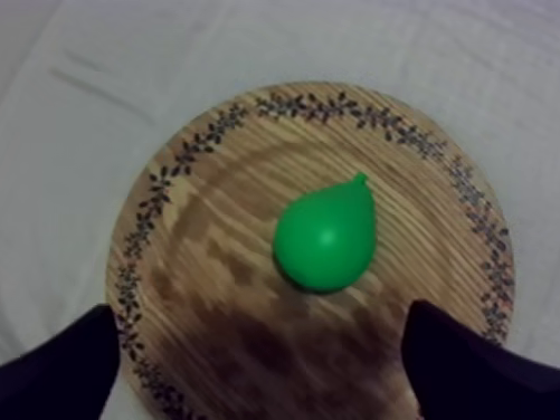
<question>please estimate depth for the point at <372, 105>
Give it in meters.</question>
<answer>~0.346 m</answer>
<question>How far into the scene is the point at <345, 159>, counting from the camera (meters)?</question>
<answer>~0.349 m</answer>
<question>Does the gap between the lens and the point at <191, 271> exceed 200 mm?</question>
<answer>yes</answer>
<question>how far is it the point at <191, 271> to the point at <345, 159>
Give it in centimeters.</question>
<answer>~15.8 cm</answer>
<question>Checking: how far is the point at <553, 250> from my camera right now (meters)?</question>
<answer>~0.305 m</answer>
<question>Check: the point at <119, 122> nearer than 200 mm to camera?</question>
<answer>no</answer>
